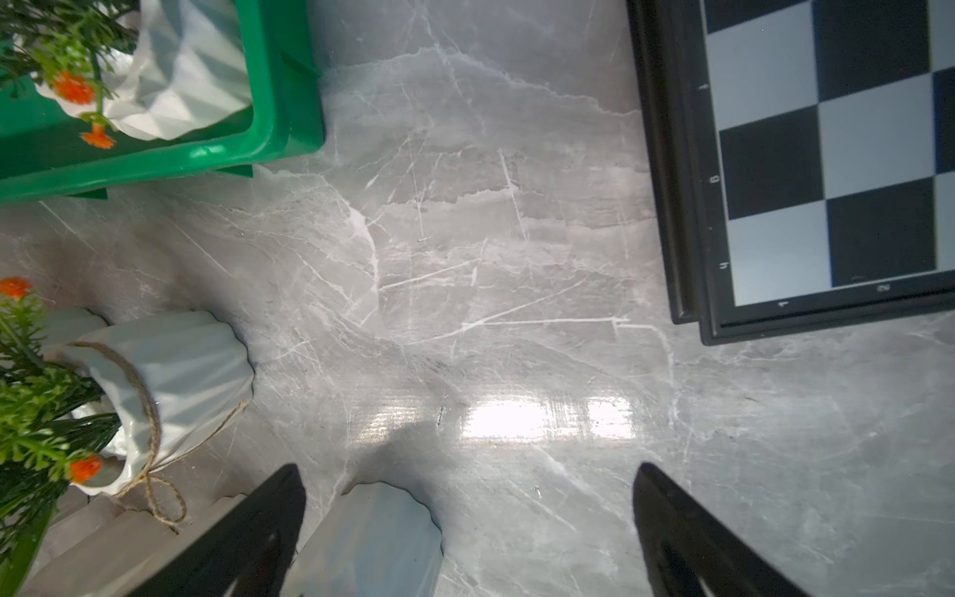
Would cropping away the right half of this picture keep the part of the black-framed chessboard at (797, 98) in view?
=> no
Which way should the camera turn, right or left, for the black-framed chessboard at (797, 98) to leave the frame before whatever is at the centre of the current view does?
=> left
